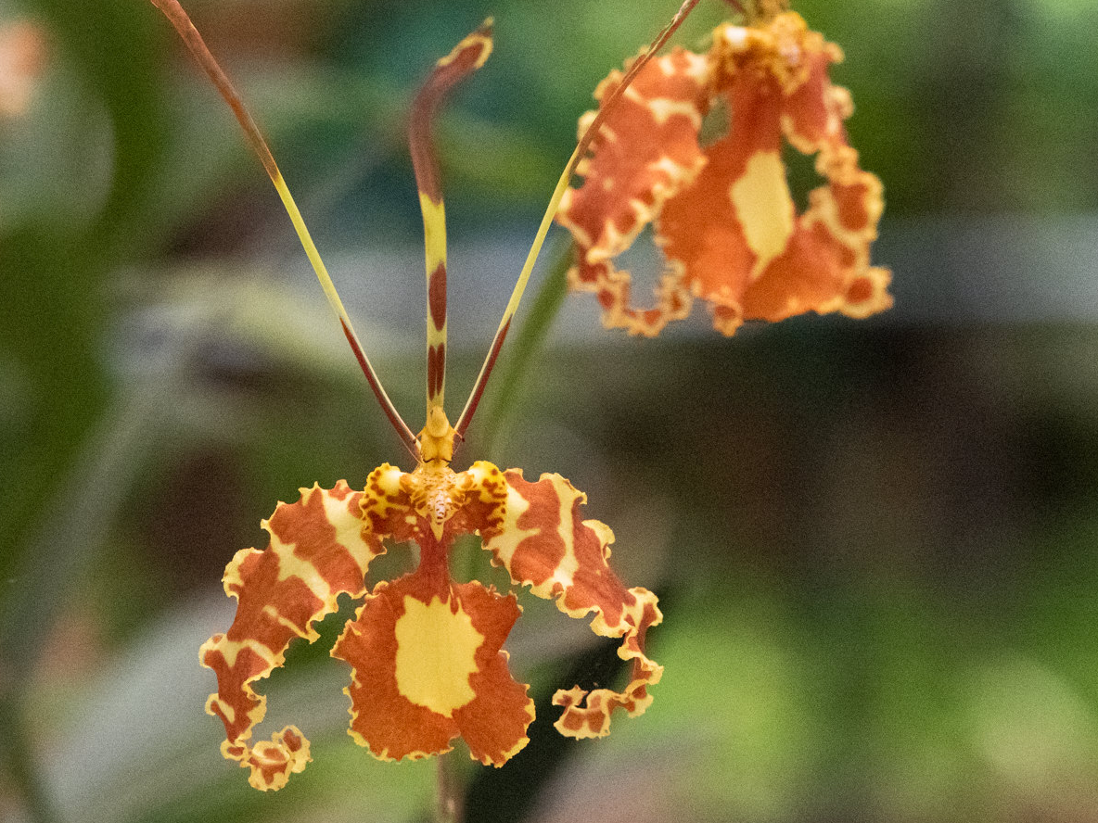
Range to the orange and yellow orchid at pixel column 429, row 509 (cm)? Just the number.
28.8
